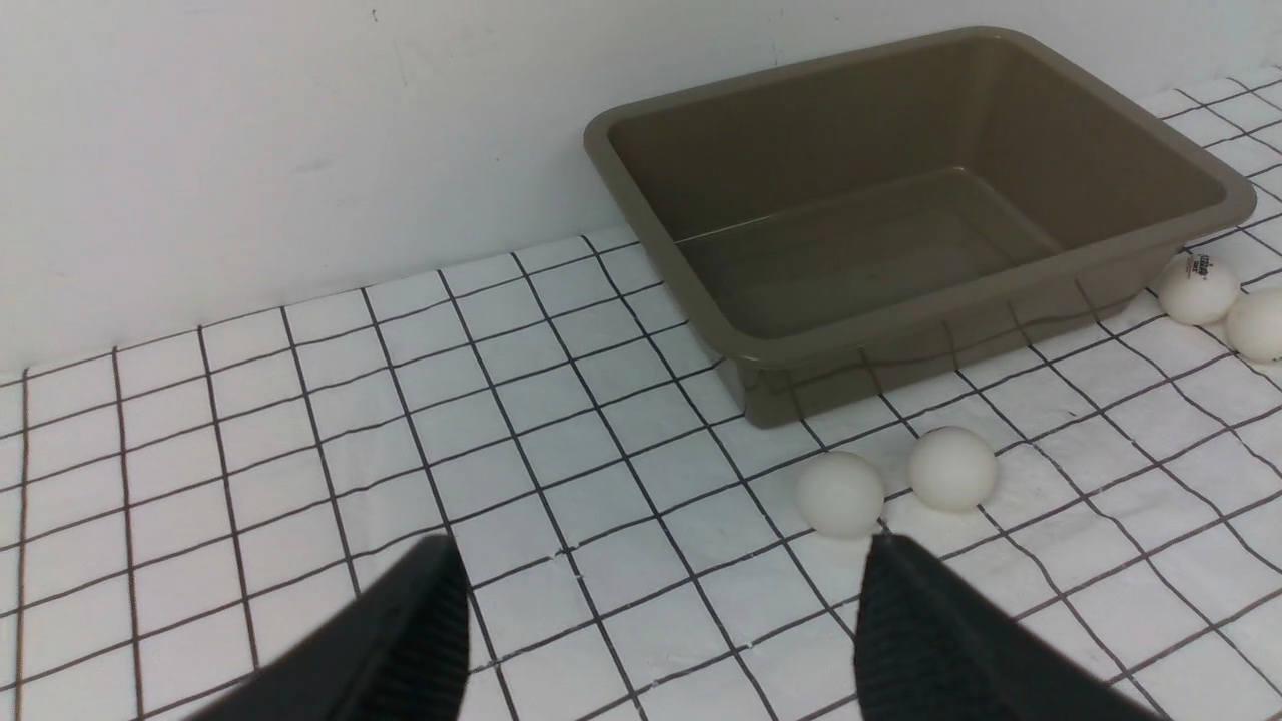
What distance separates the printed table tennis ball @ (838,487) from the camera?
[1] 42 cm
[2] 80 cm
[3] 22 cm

1

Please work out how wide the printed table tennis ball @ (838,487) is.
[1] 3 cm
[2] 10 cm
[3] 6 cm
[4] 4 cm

4

